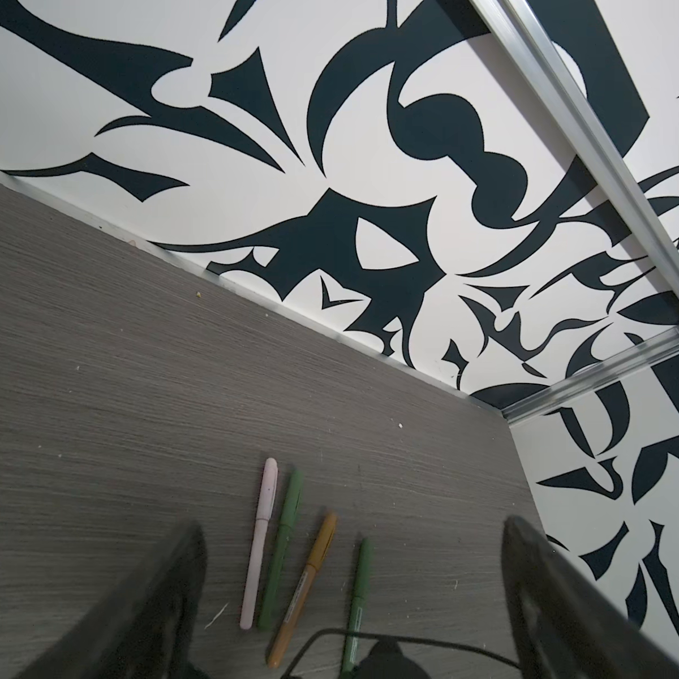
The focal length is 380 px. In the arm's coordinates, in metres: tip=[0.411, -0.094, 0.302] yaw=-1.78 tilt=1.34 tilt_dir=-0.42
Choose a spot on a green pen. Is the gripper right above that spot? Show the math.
Green pen: pixel (290, 505)
Spot straight below the gripper: (57, 670)
Offset right in the image ≈ 0.156 m
Offset up in the image ≈ 0.130 m
Image right, in the arm's axes = (cos(yaw), sin(yaw)) = (cos(-1.78), sin(-1.78)) = (-0.208, -0.978)
Image up, in the arm's axes = (-sin(yaw), cos(yaw)) = (0.978, -0.208)
Move = offset right × image right + offset up × image up = 0.156 × (-0.208, -0.978) + 0.130 × (0.978, -0.208) = (0.095, -0.180) m
Goal = tip + move = (0.411, -0.094) + (0.095, -0.180) = (0.506, -0.274) m
Distance to move = √(0.095² + (-0.180)²) = 0.204 m
Lined up (within 0.02 m)? 0.204 ≥ 0.02, so no
